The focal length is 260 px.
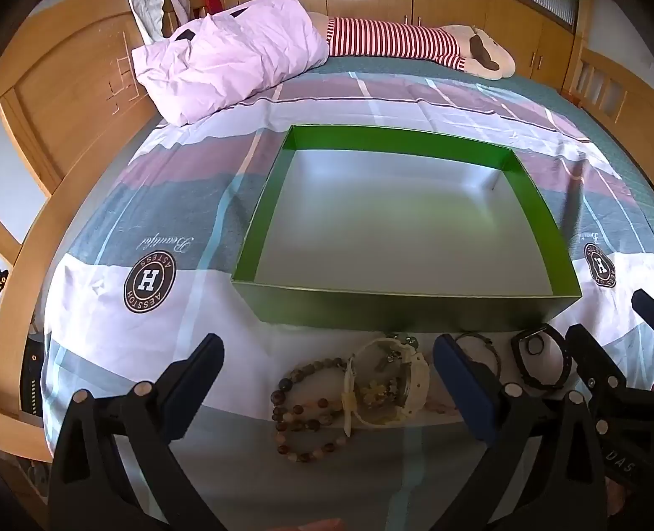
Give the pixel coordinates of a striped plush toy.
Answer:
(412, 39)

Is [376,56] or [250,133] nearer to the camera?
[250,133]

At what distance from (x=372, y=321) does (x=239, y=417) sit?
0.432 ft

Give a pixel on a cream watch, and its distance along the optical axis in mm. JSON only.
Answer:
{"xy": [386, 388], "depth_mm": 175}

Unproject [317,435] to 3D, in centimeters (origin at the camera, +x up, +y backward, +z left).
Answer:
(-12.8, -16.4, 0.7)

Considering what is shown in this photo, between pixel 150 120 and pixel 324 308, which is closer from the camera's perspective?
pixel 324 308

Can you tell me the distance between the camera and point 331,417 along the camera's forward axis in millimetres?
169

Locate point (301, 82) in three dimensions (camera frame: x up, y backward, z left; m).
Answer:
(0.461, -0.532, 0.065)

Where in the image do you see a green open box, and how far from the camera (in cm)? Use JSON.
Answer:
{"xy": [407, 308], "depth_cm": 16.6}

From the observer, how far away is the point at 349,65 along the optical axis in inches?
24.43

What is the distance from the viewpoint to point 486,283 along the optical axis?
8.73 inches

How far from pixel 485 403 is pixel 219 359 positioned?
102 mm

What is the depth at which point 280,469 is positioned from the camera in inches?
5.85

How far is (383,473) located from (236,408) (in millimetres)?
126

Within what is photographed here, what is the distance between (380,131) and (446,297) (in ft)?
0.679

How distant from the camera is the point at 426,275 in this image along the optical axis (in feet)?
0.761

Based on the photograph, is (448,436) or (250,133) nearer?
(448,436)

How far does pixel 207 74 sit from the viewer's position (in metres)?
0.416

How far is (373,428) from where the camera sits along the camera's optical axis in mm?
165

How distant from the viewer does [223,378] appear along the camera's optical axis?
189mm

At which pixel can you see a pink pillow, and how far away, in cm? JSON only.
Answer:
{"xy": [231, 58], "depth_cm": 41.8}
